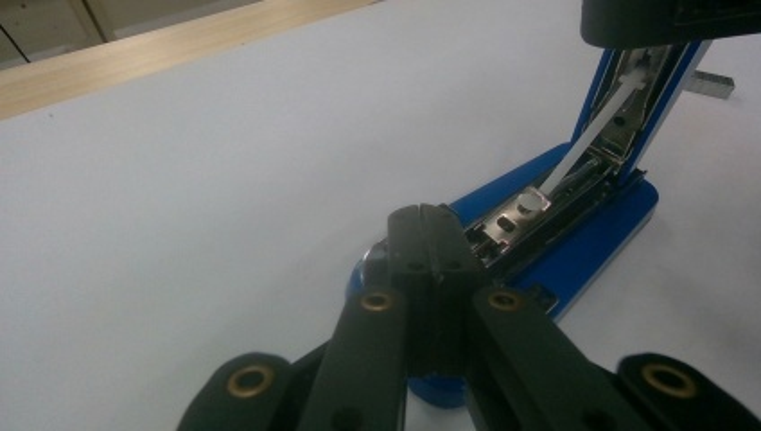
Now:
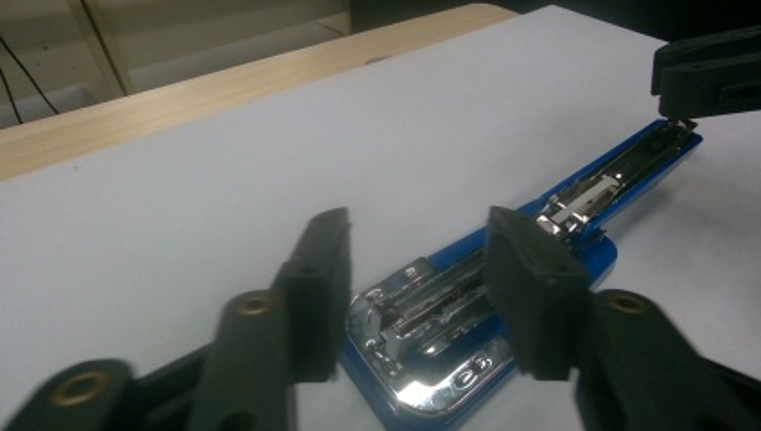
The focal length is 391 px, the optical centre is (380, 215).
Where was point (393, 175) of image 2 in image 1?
[405, 118]
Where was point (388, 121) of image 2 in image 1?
[396, 61]
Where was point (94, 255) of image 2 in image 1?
[76, 209]
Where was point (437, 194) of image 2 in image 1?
[453, 138]
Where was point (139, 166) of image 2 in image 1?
[122, 113]
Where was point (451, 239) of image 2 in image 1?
[471, 185]
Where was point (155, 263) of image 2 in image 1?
[144, 215]
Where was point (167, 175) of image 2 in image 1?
[154, 122]
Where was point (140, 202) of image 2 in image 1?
[126, 151]
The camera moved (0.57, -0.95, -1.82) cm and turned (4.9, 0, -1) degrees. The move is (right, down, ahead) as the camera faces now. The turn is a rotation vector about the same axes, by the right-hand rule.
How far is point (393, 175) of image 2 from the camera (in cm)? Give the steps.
Match in image 1: (405, 118)
Lens distortion: small
Without the rotation = (405, 118) rotated by (-4.9, 0, 1) degrees = (406, 153)
Shift in y = 153 - 175 = -22 px
Pixels from centre = 153 - 215 = -62 px
Depth = (focal length · move down - pixels from centre · move ahead) / shift = (391 · (-0.95) - (-62) · (-1.82)) / (-22) = (-371.45 - 112.84) / (-22) = -484.29 / (-22) = 22.0 cm
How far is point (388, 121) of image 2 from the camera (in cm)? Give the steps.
Match in image 1: (396, 61)
Lens distortion: small
Without the rotation = (396, 61) rotated by (-4.9, 0, 1) degrees = (398, 99)
Shift in y = 99 - 121 = -22 px
Pixels from centre = 99 - 215 = -116 px
Depth = (focal length · move down - pixels from centre · move ahead) / shift = (391 · (-0.95) - (-116) · (-1.82)) / (-22) = (-371.45 - 211.12) / (-22) = -582.57 / (-22) = 26.5 cm
